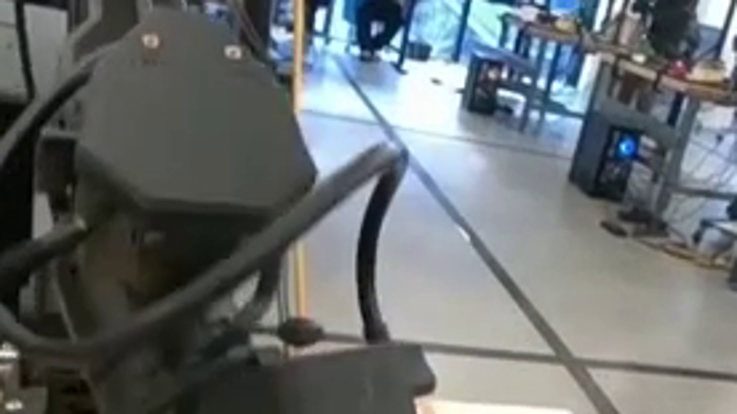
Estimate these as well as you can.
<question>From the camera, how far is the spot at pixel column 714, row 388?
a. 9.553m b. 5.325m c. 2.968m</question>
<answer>c</answer>
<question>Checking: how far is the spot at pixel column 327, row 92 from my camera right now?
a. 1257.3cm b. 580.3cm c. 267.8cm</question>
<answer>b</answer>
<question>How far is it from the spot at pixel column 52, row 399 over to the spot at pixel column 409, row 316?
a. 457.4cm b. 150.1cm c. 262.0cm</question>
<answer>c</answer>
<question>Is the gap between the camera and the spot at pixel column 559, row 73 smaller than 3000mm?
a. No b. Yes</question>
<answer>a</answer>
